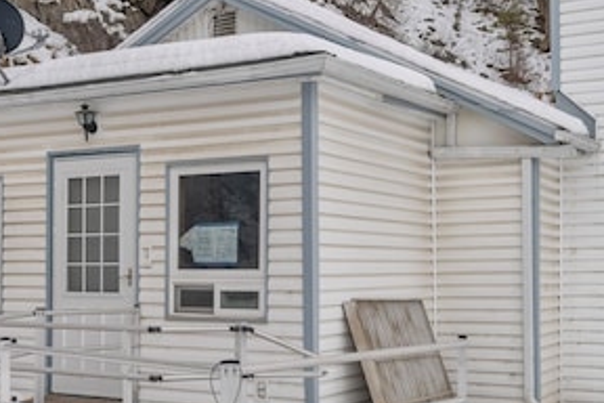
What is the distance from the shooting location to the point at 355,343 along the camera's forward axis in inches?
307

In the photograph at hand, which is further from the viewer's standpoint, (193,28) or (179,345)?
(193,28)

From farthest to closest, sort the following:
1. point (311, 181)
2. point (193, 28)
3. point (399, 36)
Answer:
point (399, 36), point (193, 28), point (311, 181)

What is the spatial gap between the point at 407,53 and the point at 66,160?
3962 mm

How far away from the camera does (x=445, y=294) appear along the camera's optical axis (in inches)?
372

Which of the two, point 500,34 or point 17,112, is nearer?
point 17,112

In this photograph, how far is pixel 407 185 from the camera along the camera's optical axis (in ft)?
29.8

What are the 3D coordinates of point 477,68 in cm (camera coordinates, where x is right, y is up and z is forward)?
(610, 462, 3218)

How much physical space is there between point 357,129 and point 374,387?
2271 mm

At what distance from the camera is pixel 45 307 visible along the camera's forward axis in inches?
351

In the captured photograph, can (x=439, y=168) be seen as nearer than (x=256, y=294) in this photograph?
No

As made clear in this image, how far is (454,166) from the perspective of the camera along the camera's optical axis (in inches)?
373

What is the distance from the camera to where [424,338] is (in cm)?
872

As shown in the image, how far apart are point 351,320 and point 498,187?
242 cm

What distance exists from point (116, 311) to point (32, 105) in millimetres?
2339

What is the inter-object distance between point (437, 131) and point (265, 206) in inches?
101

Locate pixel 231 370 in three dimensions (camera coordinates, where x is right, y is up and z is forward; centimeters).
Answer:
(-32, -77, 413)

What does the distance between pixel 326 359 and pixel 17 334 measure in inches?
205

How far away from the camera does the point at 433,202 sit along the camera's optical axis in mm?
9515

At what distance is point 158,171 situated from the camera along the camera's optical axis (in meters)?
8.34

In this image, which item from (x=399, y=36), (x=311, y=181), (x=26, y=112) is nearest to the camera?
(x=311, y=181)

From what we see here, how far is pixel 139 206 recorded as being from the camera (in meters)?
8.46

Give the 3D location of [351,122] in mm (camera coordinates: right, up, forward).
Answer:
(433, 685, 8078)
